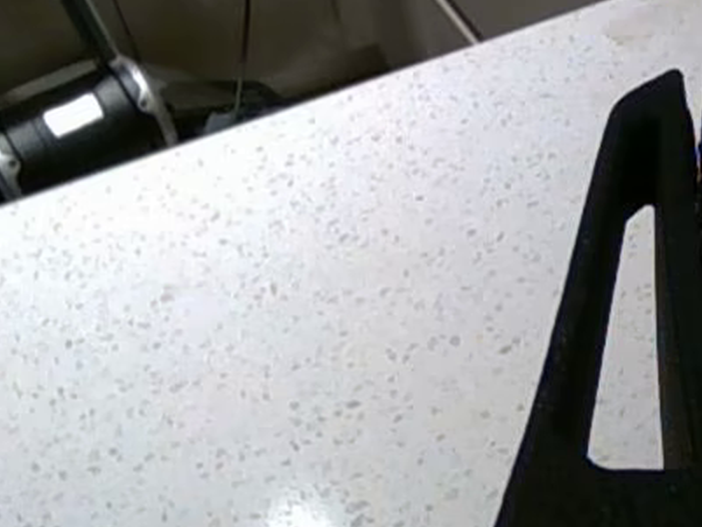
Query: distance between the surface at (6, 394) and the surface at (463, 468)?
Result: The surface at (463, 468) lies at a distance from the surface at (6, 394) of about 173 millimetres.
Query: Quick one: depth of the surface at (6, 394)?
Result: The scene depth at the surface at (6, 394) is 444 millimetres.
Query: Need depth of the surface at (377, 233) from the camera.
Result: The camera is separated from the surface at (377, 233) by 459 millimetres.
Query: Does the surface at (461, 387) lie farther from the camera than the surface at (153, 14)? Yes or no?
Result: No.
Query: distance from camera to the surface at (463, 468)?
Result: From where the picture was taken, the surface at (463, 468) is about 371 millimetres away.
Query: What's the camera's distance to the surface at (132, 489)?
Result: In this image, the depth of the surface at (132, 489) is roughly 399 millimetres.
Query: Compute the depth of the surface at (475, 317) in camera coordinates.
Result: The surface at (475, 317) has a depth from the camera of 413 millimetres.
